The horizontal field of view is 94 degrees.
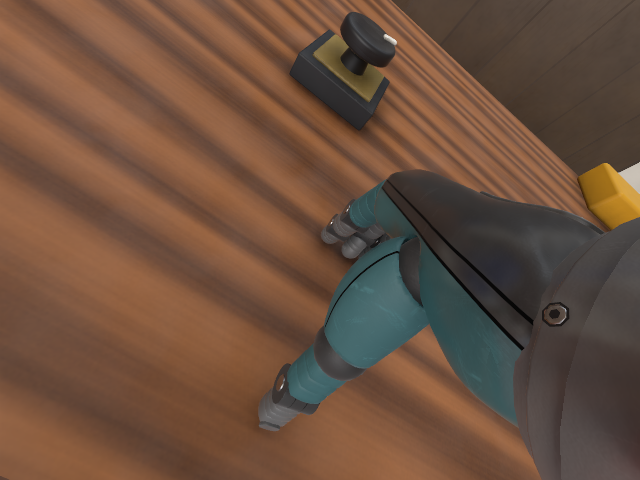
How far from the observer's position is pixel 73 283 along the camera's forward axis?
13.9cm

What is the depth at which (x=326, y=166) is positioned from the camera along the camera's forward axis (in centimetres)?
26.8

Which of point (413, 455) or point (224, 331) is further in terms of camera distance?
point (413, 455)

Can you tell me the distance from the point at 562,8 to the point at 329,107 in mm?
1510

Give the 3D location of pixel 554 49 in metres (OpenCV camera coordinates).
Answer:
(1.002, -0.814, 1.282)

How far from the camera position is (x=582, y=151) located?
151.3 cm

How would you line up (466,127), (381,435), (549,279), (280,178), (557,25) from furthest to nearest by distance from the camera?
1. (557,25)
2. (466,127)
3. (280,178)
4. (381,435)
5. (549,279)

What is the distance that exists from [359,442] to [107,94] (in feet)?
0.861

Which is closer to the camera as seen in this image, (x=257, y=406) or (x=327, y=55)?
(x=257, y=406)

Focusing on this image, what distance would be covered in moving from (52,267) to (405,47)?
58.2cm

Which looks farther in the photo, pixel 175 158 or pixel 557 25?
pixel 557 25

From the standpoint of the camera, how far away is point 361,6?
1.653ft

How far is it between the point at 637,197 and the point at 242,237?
85.0 centimetres

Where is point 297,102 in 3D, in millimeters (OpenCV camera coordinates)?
(-22, -133, 290)

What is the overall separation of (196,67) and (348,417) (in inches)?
10.94

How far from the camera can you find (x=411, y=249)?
8.8cm

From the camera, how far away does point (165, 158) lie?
0.192 metres

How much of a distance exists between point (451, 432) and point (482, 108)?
1.916ft

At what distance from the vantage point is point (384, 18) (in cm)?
53.5

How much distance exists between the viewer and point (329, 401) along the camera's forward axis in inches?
6.80

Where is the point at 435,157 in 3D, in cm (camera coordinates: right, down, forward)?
(14.8, -10.5, 38.4)

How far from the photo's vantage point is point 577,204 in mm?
604

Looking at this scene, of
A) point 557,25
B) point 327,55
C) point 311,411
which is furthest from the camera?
point 557,25
